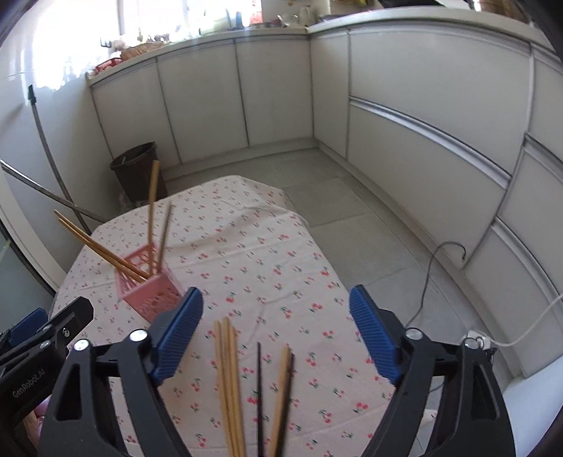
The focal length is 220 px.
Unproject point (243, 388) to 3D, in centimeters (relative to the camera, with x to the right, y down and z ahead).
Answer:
(-4.6, 19.5, 21.7)

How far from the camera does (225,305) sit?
0.312 meters

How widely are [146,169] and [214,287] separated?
2.684ft

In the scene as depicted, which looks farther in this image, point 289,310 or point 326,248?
point 326,248

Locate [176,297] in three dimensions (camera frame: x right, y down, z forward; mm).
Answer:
(-142, 94, 270)

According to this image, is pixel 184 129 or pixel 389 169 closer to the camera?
pixel 389 169

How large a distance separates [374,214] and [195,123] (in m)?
0.995

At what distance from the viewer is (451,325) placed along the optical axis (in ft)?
1.510

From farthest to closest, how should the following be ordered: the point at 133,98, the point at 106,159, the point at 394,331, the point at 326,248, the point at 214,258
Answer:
the point at 106,159
the point at 133,98
the point at 326,248
the point at 214,258
the point at 394,331

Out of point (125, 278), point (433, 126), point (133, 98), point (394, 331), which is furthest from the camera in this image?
point (133, 98)

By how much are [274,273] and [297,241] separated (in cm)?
7.9

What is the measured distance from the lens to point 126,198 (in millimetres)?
903

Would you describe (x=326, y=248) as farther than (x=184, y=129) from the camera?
No

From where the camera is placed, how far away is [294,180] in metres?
1.085

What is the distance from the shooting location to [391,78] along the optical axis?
1.778ft

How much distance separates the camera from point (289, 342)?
264 millimetres

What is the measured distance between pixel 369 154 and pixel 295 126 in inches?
22.37

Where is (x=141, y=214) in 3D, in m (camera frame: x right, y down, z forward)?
(-0.364, -0.037, 0.498)

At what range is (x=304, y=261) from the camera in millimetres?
366

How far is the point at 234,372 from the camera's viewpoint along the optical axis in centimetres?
23.0

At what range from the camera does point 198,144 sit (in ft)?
3.685

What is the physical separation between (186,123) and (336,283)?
3.660 ft

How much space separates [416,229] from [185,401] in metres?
0.830
